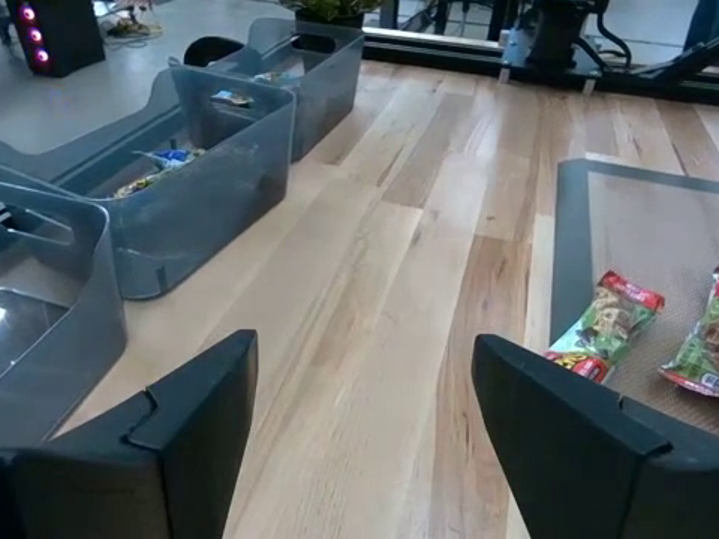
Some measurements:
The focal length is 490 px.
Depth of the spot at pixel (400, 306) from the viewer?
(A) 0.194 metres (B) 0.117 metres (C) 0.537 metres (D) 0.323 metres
D
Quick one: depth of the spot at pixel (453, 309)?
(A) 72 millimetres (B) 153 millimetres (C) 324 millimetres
C
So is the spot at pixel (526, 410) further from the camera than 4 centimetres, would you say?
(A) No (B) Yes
B
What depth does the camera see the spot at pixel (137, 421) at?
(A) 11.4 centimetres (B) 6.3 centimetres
B
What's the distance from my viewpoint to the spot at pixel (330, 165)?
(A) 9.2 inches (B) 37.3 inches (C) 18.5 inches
C
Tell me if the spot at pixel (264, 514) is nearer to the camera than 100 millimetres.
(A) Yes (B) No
B
